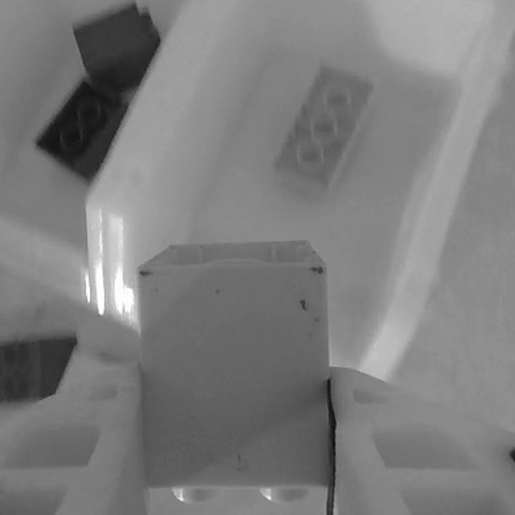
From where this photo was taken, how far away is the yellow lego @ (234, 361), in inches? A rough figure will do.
3 inches.

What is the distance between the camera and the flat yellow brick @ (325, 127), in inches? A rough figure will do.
10 inches.

